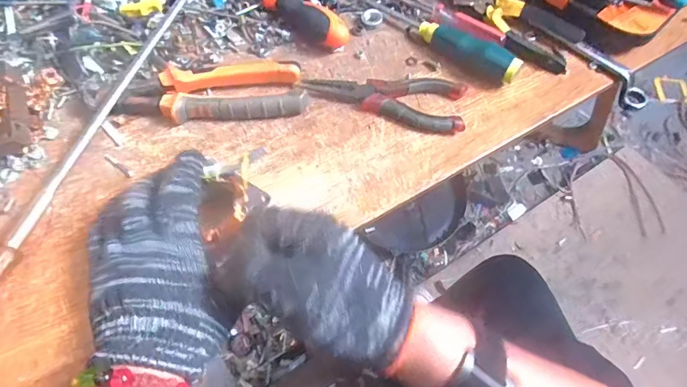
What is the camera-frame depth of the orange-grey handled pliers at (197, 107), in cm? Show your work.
Opposite edges: (110, 111), (308, 102)
Real size across the line of sight ≈ 18.4 cm
Size in the image = √((308 - 110)² + (111 - 102)²) = 198 px
Focal length ≈ 430 px
Distance = focal length × real size / size in the image = 430 × 18.4 / 198 = 40.0 cm
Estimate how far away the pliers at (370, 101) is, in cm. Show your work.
Opposite edges: (297, 86), (466, 86)
Real size across the line of sight ≈ 16.1 cm
Size in the image = 466 - 297 = 169 px
Distance = focal length × real size / size in the image = 430 × 16.1 / 169 = 41.0 cm
